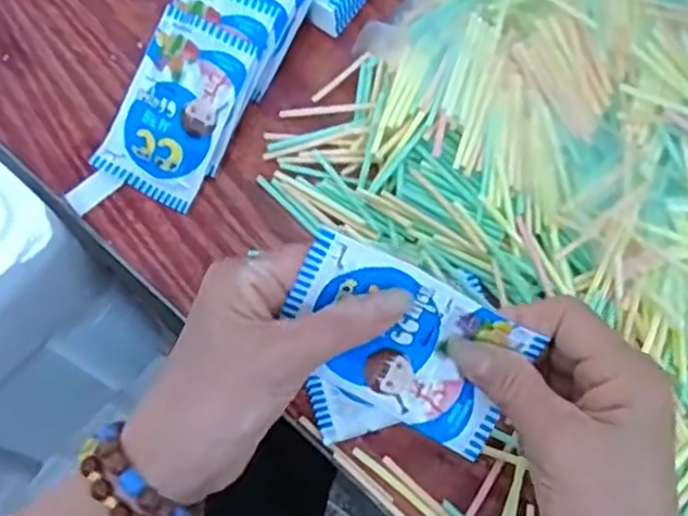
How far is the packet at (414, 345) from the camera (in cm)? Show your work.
Endpoints: (282, 308), (500, 416)
Real size: about 10.3 cm
Size in the image = sqrt((500 - 282)^2 + (416 - 308)^2) = 243 px
Focal length: about 740 px
Depth = focal length * real size / size in the image = 740 * 10.3 / 243 = 31.4 cm
